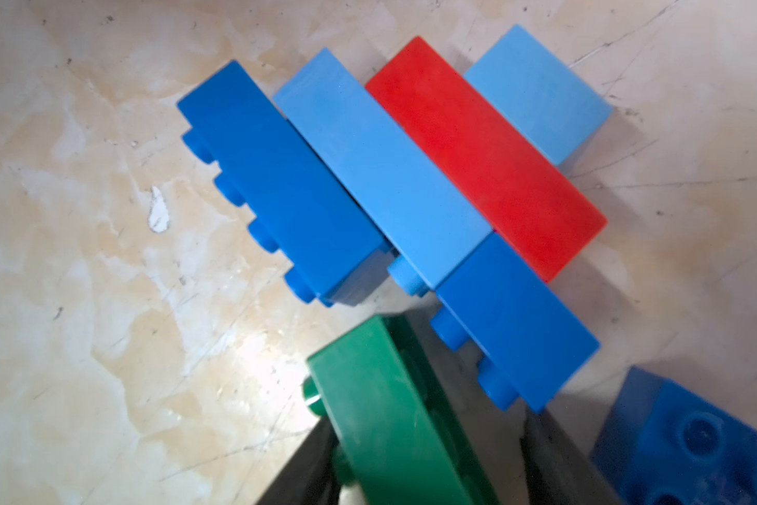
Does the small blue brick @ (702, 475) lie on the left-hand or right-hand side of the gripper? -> Right
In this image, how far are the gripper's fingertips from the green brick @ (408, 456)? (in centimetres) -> About 2.5cm
